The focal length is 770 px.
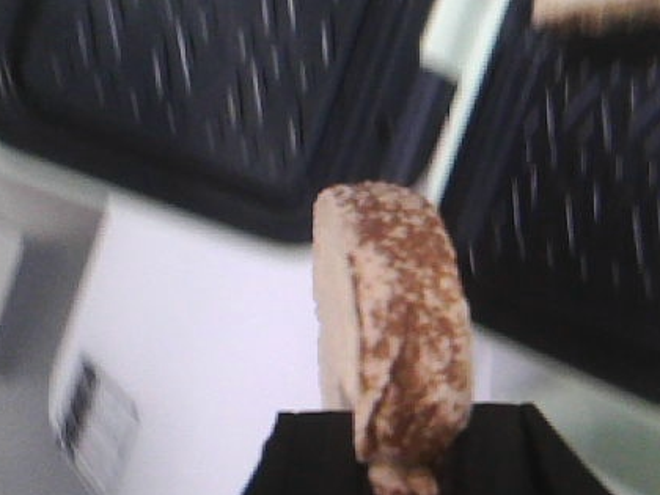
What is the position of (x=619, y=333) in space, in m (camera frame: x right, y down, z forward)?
(0.086, 0.026, 0.224)

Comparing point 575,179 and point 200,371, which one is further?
point 200,371

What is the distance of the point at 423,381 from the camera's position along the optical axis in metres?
0.106

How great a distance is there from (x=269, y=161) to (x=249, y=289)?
0.732ft

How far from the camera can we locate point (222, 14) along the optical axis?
0.273 m

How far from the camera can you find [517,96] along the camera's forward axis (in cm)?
28.8

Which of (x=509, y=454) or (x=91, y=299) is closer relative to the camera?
(x=509, y=454)

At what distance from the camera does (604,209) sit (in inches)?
9.68

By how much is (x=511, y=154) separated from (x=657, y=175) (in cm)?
6.2

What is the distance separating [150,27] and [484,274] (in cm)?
14.3

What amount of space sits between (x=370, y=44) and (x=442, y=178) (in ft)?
0.190

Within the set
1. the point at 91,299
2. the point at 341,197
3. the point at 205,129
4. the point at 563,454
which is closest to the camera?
the point at 563,454

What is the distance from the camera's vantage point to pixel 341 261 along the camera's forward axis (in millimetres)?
125

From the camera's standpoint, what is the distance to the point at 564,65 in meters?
0.274

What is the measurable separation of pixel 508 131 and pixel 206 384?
296 mm

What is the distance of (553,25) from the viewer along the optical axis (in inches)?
10.87

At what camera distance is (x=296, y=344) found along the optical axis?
1.482 ft

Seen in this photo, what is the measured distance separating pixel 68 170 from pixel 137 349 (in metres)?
0.341

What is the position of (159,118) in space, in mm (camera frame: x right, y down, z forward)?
(-59, -45, 275)

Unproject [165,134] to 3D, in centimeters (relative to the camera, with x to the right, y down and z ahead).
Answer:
(-5.7, -4.0, 27.7)

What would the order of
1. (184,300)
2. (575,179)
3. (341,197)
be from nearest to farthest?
(341,197)
(575,179)
(184,300)

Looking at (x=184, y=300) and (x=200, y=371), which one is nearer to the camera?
(x=200, y=371)

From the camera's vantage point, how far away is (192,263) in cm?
56.8
